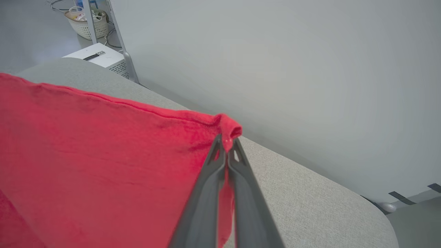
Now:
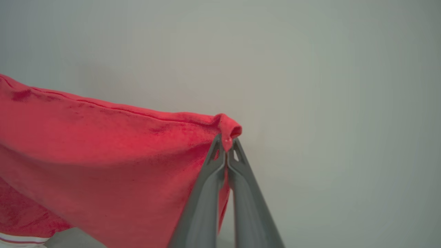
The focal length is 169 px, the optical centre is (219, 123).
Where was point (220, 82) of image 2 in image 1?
out of view
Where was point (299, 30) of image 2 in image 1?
out of view
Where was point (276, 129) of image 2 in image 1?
[354, 35]
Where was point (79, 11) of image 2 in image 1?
out of view
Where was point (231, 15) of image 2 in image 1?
out of view
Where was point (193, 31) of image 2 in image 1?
out of view
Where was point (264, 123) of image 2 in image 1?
[345, 27]
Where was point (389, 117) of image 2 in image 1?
out of view
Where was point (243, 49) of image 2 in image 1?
out of view
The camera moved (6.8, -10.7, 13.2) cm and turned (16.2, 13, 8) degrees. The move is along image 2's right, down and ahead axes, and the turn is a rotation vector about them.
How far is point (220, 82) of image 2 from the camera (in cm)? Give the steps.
Same point in image 1: out of view, so can't triangulate
Depth ≈ 25.9 cm
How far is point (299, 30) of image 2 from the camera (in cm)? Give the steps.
Same point in image 1: out of view, so can't triangulate
Depth ≈ 26.8 cm
